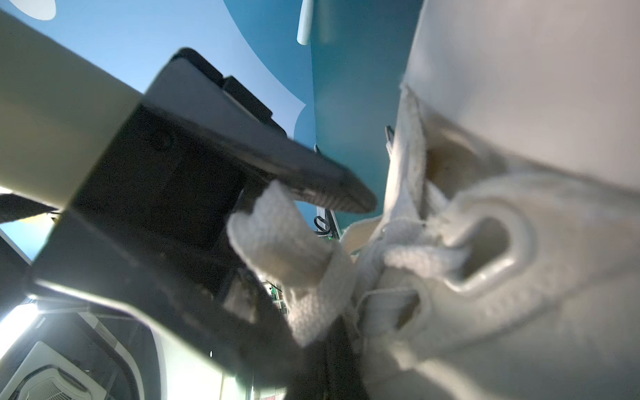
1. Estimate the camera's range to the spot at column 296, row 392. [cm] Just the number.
6.4
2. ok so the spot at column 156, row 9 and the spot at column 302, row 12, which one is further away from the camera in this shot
spot at column 156, row 9
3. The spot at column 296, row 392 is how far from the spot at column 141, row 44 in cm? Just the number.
71.3
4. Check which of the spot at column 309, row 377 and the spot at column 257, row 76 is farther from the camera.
spot at column 257, row 76
